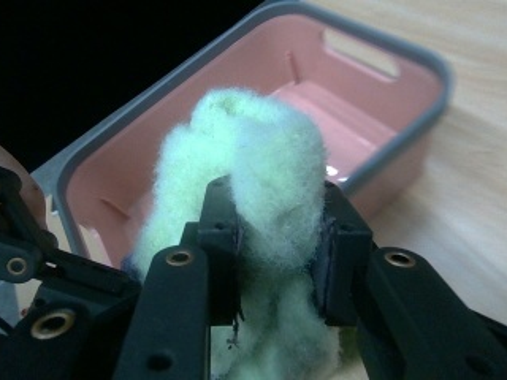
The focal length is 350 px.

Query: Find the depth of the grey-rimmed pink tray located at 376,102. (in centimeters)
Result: Its depth is about 29.7 centimeters.
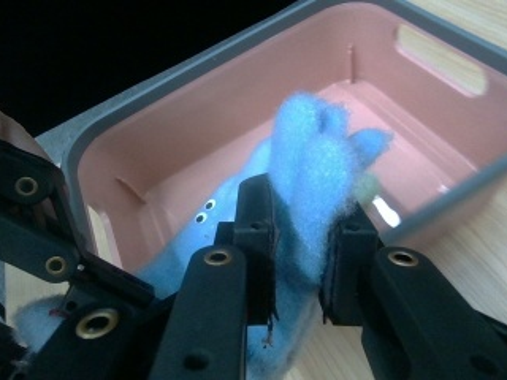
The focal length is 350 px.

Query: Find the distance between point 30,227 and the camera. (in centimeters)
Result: It's 8.6 centimeters away.
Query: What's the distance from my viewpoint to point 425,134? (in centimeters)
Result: It's about 27.8 centimeters away.
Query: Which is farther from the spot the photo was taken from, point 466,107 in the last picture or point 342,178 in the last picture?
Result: I think point 466,107 in the last picture.
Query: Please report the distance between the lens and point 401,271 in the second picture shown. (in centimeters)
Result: Roughly 6.7 centimeters.
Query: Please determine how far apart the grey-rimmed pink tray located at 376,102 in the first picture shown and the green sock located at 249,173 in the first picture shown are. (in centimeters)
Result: Looks like 24.9 centimeters.
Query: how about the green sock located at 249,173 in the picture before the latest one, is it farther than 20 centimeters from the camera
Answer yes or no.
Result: no
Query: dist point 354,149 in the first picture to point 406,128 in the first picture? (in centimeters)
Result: Straight line: 10.6 centimeters.
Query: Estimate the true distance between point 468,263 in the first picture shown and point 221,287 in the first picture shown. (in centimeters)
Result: Roughly 22.2 centimeters.
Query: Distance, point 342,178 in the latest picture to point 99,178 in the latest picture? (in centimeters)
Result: roughly 23.3 centimeters
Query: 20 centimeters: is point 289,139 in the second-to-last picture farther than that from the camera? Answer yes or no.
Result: no
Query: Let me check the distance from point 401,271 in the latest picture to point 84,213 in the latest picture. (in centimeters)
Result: I get 20.8 centimeters.
